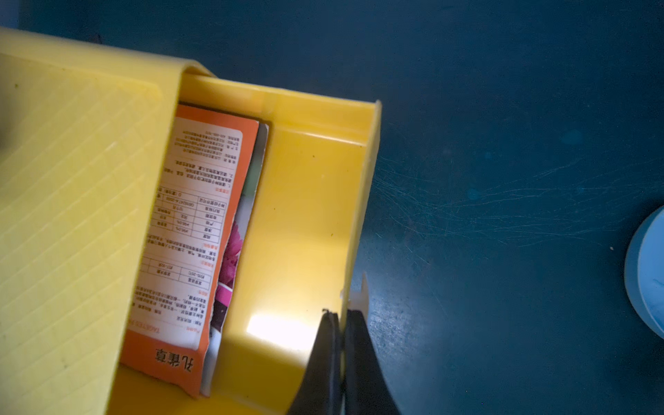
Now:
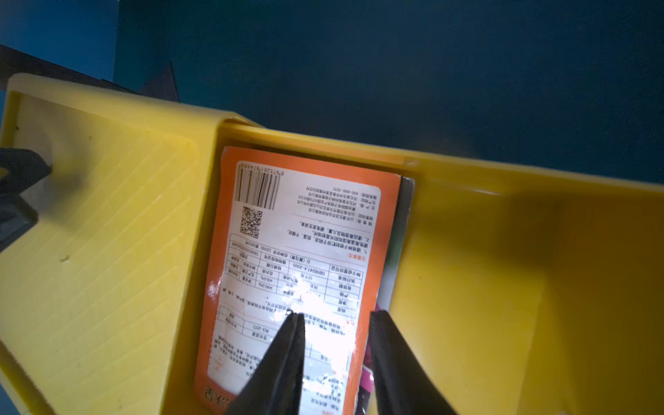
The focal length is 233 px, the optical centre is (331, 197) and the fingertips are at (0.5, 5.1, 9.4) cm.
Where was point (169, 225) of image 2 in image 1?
[125, 171]
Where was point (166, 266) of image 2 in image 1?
[123, 211]
